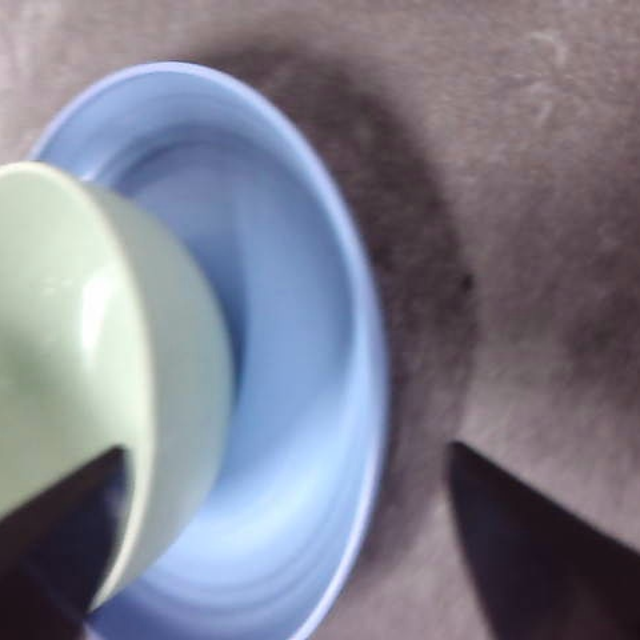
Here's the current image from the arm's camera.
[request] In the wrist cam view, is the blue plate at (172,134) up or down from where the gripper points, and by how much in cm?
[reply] Up by 5.6 cm.
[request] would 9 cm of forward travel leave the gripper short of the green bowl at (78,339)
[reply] Yes.
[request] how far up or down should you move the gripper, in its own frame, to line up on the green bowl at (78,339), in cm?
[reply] Down by 2.4 cm.
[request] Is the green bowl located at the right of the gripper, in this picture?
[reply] No.
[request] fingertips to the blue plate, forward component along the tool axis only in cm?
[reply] 11.4 cm.
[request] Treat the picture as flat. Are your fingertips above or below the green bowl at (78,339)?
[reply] Below.
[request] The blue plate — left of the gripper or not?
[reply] Yes.
